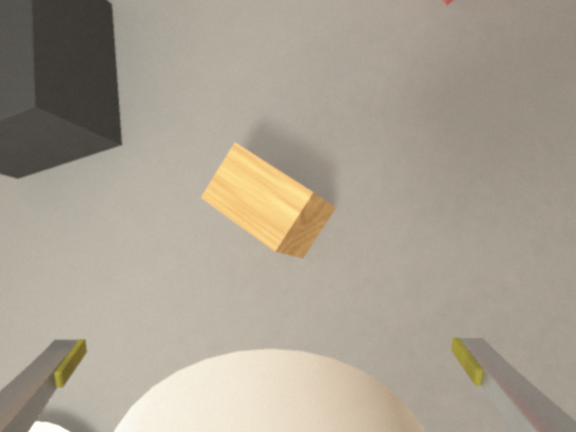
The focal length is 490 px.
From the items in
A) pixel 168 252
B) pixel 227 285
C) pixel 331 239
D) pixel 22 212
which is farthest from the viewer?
pixel 22 212

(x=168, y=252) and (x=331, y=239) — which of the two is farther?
(x=168, y=252)

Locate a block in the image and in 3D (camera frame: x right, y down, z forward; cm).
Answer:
(267, 203), at (-1.3, -0.8, 30.7)

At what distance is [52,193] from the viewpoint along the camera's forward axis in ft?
1.466

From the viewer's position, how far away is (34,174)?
18.08 inches

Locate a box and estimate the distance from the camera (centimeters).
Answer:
(24,73), 34.9 centimeters

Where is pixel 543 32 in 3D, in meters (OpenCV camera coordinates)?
(0.160, -0.115, 0.314)

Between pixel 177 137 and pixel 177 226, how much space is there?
75 millimetres

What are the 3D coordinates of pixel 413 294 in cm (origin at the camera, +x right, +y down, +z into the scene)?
(8.0, 5.0, 31.6)

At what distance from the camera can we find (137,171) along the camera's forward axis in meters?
0.414

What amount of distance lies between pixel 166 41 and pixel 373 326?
11.63 inches

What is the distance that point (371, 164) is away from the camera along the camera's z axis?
34.1 cm

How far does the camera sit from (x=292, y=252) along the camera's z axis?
325 millimetres

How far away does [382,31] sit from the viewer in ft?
1.162

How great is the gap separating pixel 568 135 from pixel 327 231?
158 mm

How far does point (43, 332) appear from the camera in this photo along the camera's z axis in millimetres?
424

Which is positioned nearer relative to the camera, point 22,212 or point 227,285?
point 227,285

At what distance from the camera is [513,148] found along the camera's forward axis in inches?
12.18

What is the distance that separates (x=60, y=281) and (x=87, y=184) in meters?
0.089
